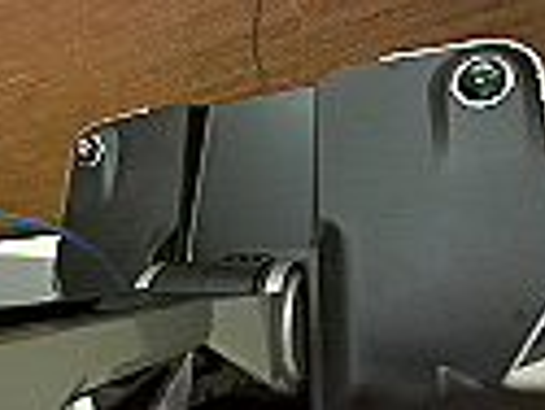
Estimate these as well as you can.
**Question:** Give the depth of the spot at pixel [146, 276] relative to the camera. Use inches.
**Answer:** 16.2 in.

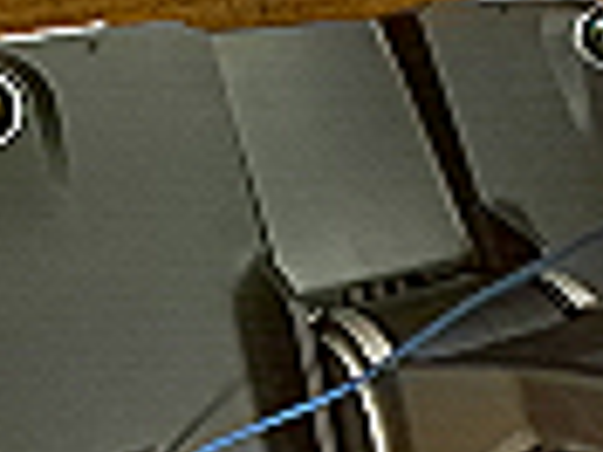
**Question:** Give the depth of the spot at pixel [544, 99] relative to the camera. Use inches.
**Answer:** 22.5 in.

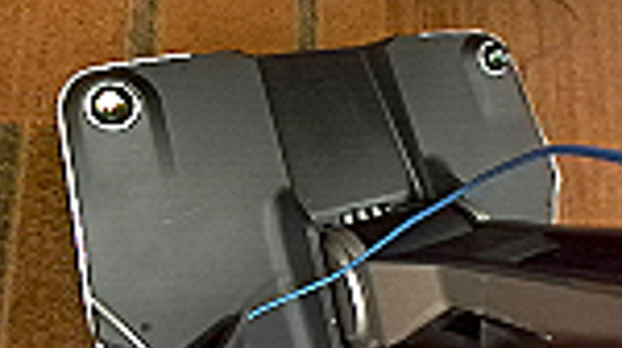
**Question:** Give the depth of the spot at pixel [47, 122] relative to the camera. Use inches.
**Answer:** 24.3 in.

